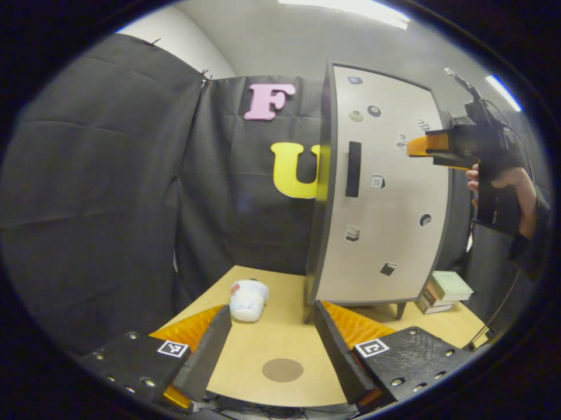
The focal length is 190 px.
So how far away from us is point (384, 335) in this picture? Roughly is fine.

7 centimetres

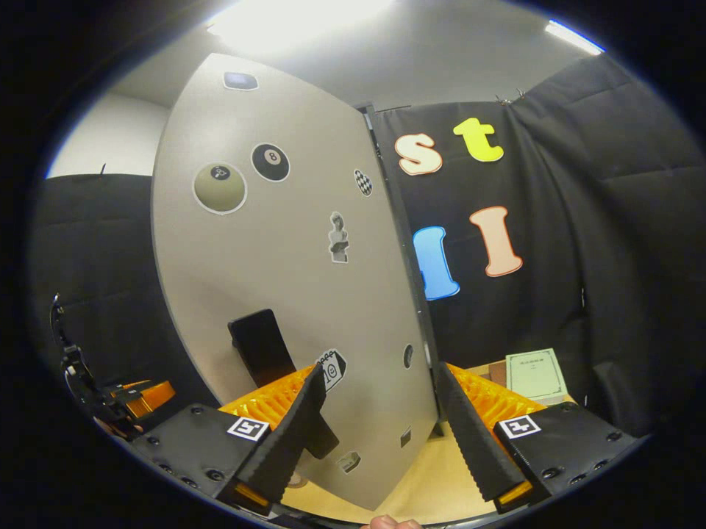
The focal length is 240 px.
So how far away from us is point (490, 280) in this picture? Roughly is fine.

80 centimetres

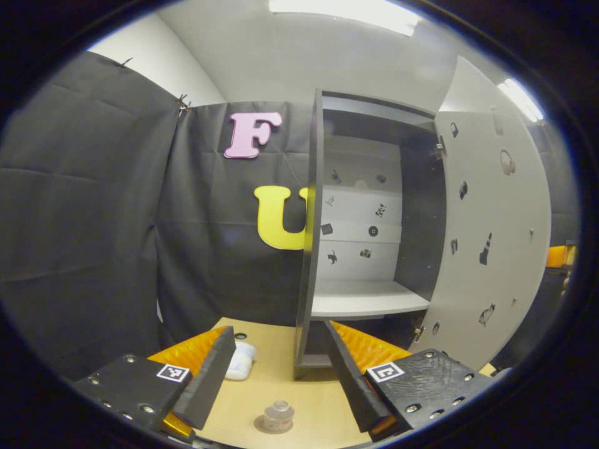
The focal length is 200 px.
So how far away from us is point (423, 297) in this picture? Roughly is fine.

23 centimetres

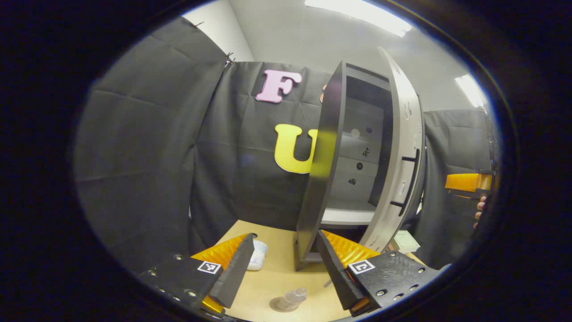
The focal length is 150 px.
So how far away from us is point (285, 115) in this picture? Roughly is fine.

41 centimetres

